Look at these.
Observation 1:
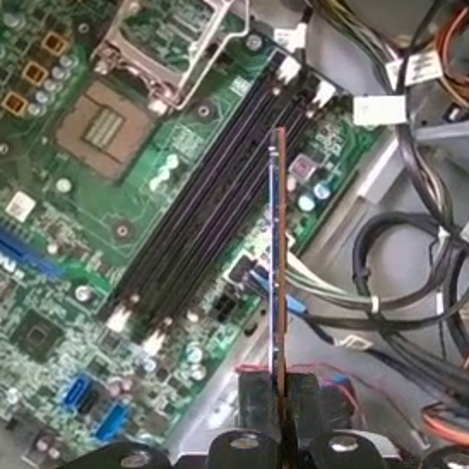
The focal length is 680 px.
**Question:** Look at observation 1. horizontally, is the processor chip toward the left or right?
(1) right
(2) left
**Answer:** 2

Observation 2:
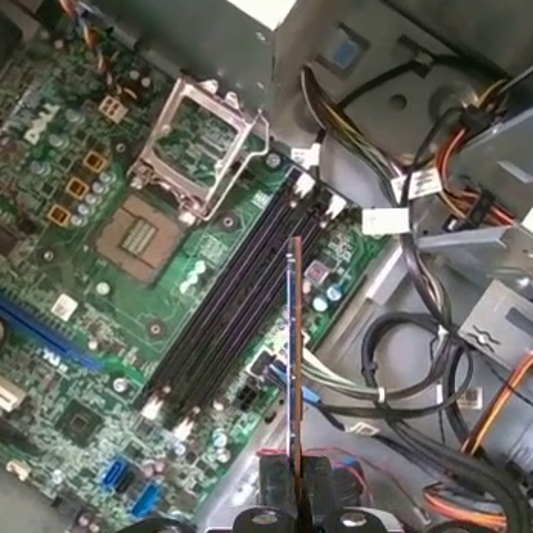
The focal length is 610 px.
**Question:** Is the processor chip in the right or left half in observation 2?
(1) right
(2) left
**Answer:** 2

